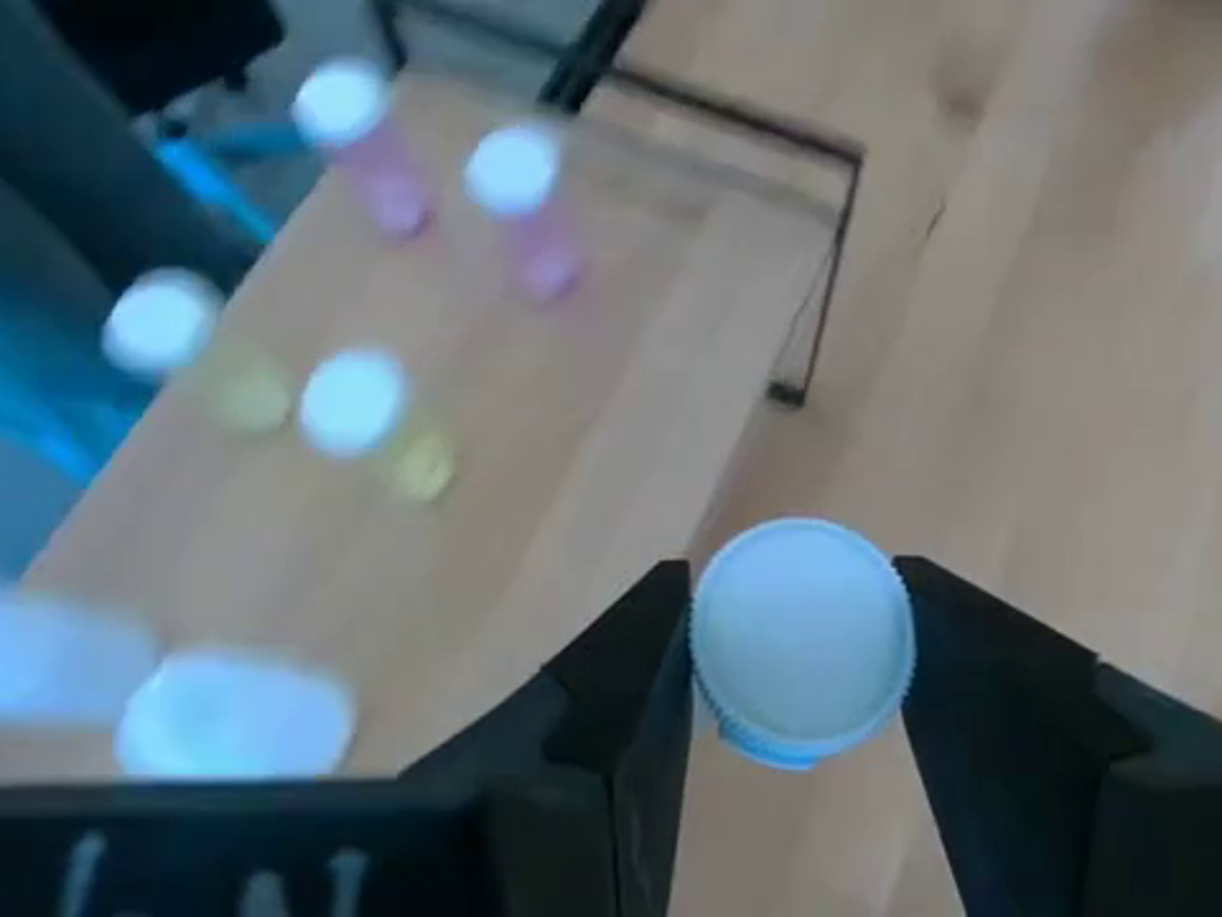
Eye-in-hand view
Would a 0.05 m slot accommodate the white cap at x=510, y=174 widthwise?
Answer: Yes.
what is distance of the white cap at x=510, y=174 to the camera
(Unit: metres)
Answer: Approx. 0.254 m.
